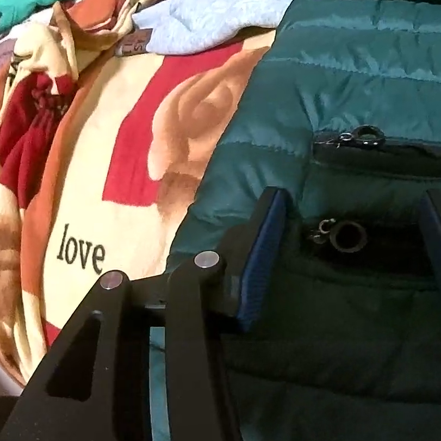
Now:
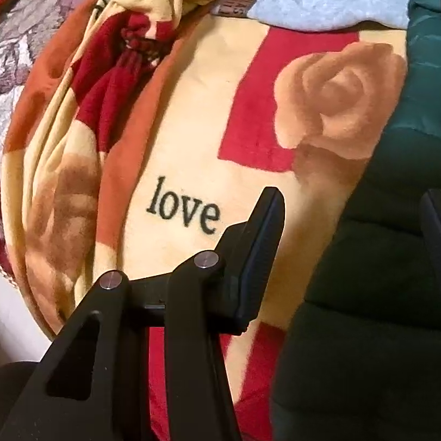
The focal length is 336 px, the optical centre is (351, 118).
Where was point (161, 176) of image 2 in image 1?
[66, 224]
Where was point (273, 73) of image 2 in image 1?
[156, 103]
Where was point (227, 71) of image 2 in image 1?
[118, 111]
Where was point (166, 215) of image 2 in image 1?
[70, 259]
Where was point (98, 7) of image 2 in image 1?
[10, 74]
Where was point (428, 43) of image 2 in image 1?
[288, 34]
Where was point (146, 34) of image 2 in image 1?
[51, 91]
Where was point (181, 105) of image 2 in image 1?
[81, 153]
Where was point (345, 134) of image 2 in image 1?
[206, 155]
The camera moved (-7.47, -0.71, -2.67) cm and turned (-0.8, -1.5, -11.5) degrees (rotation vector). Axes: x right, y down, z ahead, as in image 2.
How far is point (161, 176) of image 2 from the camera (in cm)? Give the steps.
Match in image 1: (66, 224)
Lens distortion: too large to triangulate
Estimated depth ≈ 18.6 cm
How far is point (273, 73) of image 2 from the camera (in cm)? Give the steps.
Match in image 1: (156, 103)
Lens distortion: too large to triangulate
Estimated depth ≈ 24.8 cm
